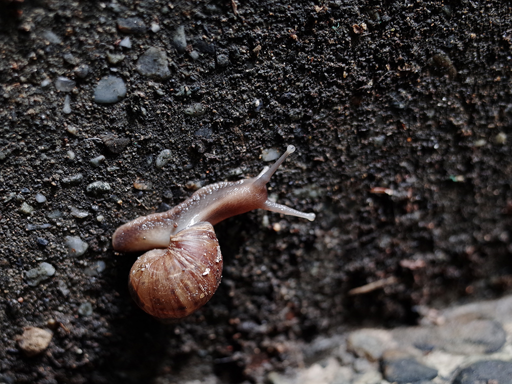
Q: I want to know how far the brown pebble at <34, 340> is from the camera. Give it in millimetres.
A: 106 millimeters
Q: Please work out how wide the small twig on soil at <373, 285> is. Give it in millimetres.
A: 2 millimeters
Q: Report the longest visible dimension of the small twig on soil at <373, 285>. Give it in millimetres.
A: 12 millimeters
Q: Any idea how far the brown pebble at <34, 340> is from the small twig on soil at <373, 285>, in millimetres?
A: 74 millimeters
Q: Work out whether the small gray pebble at <153, 64> or the small twig on soil at <373, 285> is the more distant one.
A: The small twig on soil
